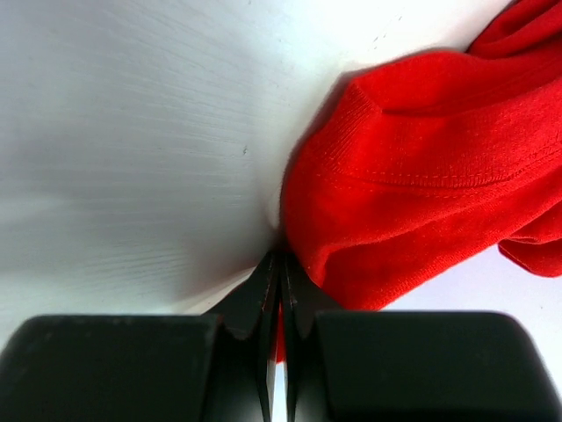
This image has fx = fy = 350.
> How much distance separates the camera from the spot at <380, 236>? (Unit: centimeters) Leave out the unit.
9.9
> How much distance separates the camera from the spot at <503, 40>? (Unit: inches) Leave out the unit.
4.0
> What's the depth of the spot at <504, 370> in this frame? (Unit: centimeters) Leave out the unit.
3.0
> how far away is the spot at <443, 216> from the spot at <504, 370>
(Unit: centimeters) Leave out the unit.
8.2
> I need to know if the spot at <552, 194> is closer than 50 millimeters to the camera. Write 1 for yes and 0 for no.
0
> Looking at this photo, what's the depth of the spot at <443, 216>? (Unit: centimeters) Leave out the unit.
10.5
